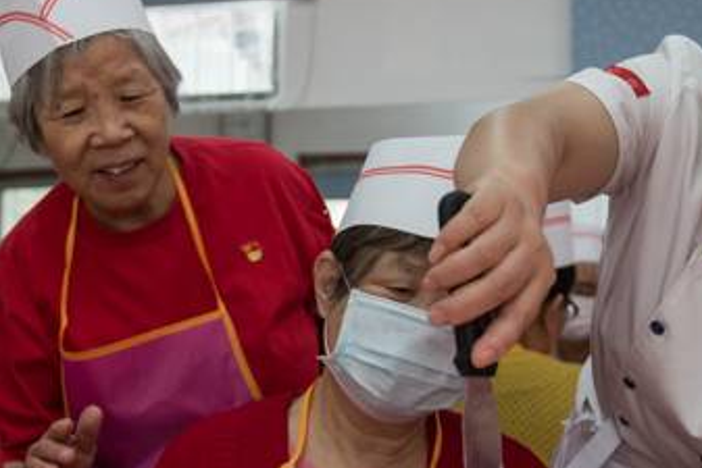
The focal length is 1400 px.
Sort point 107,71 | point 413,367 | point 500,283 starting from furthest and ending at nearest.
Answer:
point 107,71, point 413,367, point 500,283

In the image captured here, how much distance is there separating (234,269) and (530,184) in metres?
1.05

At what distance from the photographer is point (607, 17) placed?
17.3 ft

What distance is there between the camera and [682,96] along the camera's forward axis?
1.87m

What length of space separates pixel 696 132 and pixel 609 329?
0.97 feet

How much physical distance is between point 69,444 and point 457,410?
1.93ft

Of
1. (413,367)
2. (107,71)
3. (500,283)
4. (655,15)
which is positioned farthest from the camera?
(655,15)

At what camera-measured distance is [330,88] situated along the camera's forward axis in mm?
5606

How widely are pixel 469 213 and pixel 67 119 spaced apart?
119 cm

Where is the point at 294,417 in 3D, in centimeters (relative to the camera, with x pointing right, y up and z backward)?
(-8, -26, -200)

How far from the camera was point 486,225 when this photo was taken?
1.29 meters

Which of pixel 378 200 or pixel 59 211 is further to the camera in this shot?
pixel 59 211

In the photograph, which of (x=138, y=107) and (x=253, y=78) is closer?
(x=138, y=107)

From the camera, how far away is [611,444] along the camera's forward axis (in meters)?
2.04

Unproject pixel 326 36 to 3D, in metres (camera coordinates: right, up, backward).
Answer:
(-0.10, 0.78, -5.62)

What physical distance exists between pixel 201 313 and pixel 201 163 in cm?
29

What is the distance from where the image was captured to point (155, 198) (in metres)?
2.41

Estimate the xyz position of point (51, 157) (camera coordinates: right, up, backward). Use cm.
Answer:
(-50, 13, -234)

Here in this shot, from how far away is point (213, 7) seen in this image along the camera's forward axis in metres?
5.76

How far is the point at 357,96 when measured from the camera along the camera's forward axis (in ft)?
18.3

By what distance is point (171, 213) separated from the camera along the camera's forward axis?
244 cm

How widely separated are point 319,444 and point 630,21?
11.8ft

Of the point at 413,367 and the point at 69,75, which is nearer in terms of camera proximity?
the point at 413,367
